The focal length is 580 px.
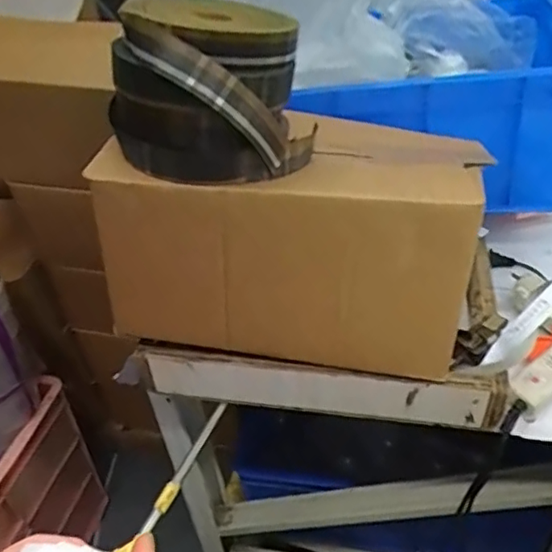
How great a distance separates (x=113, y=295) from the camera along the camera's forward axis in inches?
25.27

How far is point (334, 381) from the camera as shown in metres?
0.602

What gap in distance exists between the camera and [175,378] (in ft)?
2.152

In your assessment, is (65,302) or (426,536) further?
(65,302)

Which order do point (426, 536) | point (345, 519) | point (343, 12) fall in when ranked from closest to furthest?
1. point (343, 12)
2. point (345, 519)
3. point (426, 536)

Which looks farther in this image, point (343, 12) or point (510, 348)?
point (343, 12)

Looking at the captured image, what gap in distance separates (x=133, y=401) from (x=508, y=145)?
1.138m

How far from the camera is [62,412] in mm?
1205

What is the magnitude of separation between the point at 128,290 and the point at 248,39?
298 mm

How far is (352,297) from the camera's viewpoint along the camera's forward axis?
56.6 centimetres

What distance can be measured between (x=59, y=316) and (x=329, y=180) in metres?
0.880

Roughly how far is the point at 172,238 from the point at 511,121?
44.0 centimetres

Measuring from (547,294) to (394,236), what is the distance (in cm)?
18.0

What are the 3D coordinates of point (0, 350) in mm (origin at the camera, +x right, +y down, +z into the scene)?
(-478, 129, 997)

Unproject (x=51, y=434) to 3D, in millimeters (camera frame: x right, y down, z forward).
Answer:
(-470, 331, 1202)

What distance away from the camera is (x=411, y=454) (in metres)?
0.963

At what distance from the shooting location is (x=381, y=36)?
74.3 cm

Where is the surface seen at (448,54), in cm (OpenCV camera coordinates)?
(24.7, -31.7, 83.3)

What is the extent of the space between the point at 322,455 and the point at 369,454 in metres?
0.171

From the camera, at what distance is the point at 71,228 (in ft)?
3.866

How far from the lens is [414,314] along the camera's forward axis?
1.858 ft

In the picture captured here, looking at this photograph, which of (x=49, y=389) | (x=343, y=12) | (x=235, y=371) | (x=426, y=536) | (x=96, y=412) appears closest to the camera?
(x=235, y=371)
